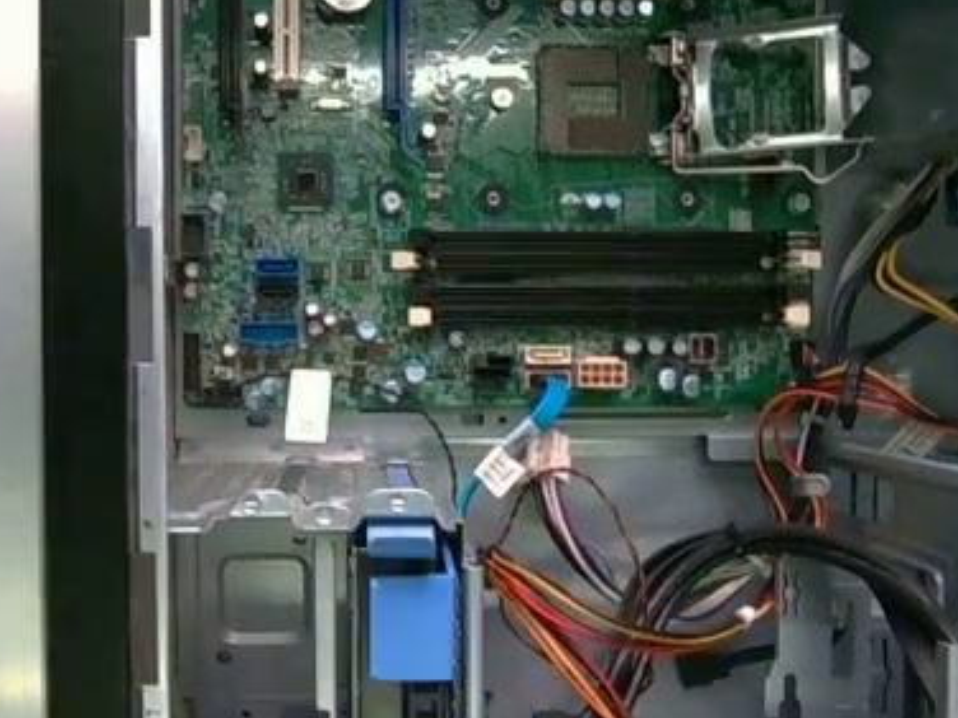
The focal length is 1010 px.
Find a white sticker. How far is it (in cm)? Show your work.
Pixel: (307, 385)
Edge pixels: (308, 370), (308, 441)
Apparent size = 441 − 370 = 71 px
Physical size ≈ 2.4 cm
Distance = focal length × physical size / apparent size = 1010 × 2.4 / 71 = 34.1 cm
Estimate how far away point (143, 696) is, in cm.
23.7
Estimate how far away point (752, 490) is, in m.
0.400
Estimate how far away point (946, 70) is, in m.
0.314
